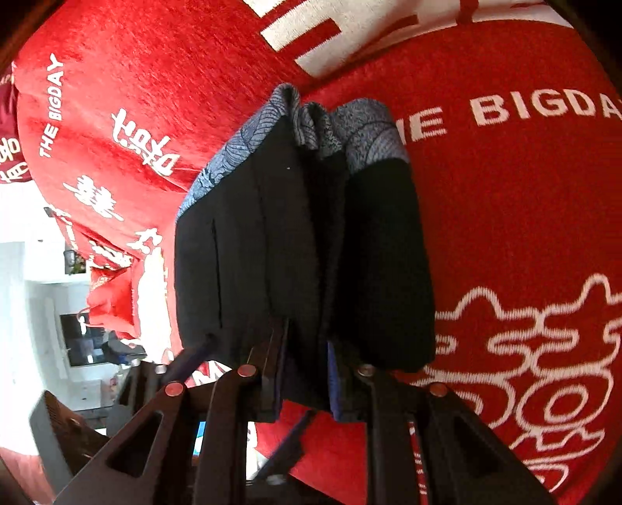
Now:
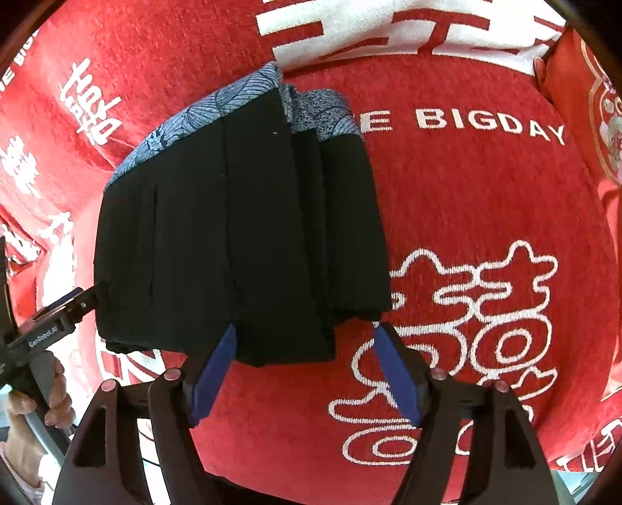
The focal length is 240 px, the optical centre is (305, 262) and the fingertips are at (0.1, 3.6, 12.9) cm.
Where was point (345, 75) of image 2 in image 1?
[386, 69]
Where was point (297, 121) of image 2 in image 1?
[322, 146]
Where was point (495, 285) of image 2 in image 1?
[559, 333]
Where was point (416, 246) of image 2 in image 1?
[474, 284]
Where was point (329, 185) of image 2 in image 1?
[369, 220]
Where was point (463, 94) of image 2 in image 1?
[520, 71]
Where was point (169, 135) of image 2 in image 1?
[214, 173]
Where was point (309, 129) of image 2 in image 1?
[335, 153]
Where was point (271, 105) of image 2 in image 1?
[284, 137]
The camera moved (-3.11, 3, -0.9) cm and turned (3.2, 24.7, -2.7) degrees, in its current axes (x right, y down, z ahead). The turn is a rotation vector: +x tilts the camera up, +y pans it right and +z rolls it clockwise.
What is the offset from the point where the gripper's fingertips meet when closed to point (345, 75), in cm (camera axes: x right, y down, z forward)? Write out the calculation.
Match in image 1: (386, 69)
Lens distortion: too large to triangulate
Estimated depth ≈ 17.2 cm
Right of the camera ≈ 3.7 cm
Down from the camera ≈ -17.5 cm
From the fingertips = (right, down, depth) − fingertips = (3.7, -17.5, 17.2) − (0.1, 3.6, 12.9) = (3.6, -21.1, 4.3) cm
Between the fingers? no
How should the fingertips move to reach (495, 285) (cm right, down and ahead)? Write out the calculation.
Match in image 1: (559, 333)
Lens distortion: too large to triangulate
Estimated depth ≈ 11.3 cm
Right of the camera ≈ 11.6 cm
Down from the camera ≈ 1.4 cm
From the fingertips = (right, down, depth) − fingertips = (11.6, 1.4, 11.3) − (0.1, 3.6, 12.9) = (11.5, -2.2, -1.6) cm
Between the fingers? no
